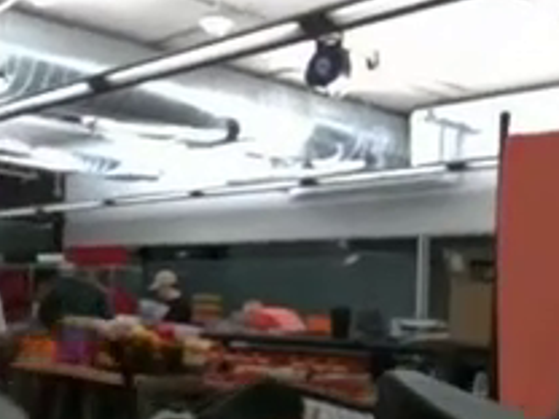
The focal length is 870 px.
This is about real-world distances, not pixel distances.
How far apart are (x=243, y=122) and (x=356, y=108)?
0.764 metres

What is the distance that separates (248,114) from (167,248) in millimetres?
1005

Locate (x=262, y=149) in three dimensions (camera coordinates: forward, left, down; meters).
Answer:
(5.894, 0.140, -0.390)

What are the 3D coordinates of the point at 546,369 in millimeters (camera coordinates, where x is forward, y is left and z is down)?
(1809, -491, 309)

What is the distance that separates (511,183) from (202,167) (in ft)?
13.134

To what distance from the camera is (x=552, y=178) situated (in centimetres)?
189.5

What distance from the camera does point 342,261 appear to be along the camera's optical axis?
5.765 m

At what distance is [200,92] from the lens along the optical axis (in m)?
5.492

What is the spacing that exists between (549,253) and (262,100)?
156.43 inches

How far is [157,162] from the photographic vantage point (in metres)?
5.767

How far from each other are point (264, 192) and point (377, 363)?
269.8 cm

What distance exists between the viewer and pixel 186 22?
192.45 inches

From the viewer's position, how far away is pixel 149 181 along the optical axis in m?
5.746

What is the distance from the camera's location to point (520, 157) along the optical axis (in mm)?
1953

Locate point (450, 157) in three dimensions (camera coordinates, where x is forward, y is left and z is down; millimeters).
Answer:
(5985, -1025, -318)

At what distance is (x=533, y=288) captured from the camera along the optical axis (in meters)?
1.870

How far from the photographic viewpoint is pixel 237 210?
231.19 inches
